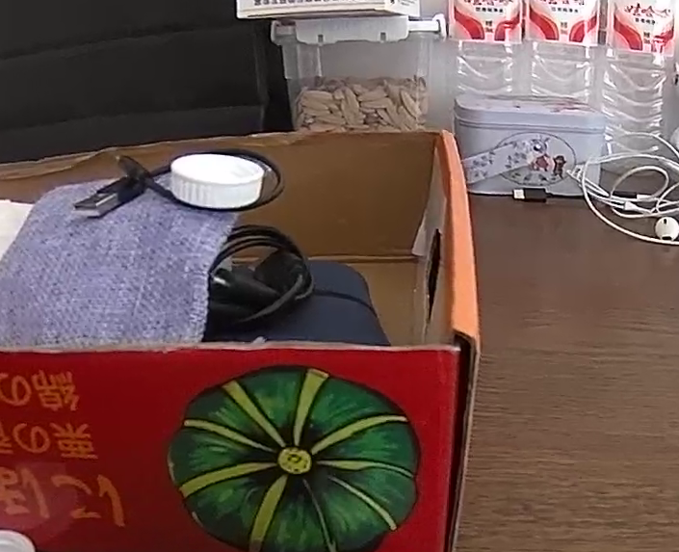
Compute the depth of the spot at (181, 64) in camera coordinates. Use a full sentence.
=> Measured from the camera, the spot at (181, 64) is 51.7 cm away.
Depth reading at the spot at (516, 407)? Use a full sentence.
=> In this image, the depth of the spot at (516, 407) is roughly 24.8 cm.
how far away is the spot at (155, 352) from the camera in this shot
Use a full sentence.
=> The distance between the lens and the spot at (155, 352) is 14.8 cm.
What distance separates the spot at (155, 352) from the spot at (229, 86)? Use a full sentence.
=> Measured in 3D, the distance from the spot at (155, 352) to the spot at (229, 86) is 40.4 cm.
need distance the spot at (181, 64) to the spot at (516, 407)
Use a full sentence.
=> Measured point to point, the spot at (181, 64) and the spot at (516, 407) are 38.5 cm apart.
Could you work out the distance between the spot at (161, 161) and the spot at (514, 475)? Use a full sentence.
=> The estimated distance from the spot at (514, 475) to the spot at (161, 161) is 24.5 cm.
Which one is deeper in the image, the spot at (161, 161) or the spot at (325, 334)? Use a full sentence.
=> Comparing the spot at (325, 334) with the spot at (161, 161), the object at greater depth is the spot at (161, 161).
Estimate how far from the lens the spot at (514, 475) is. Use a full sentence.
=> The spot at (514, 475) sits 21.2 cm from the camera.
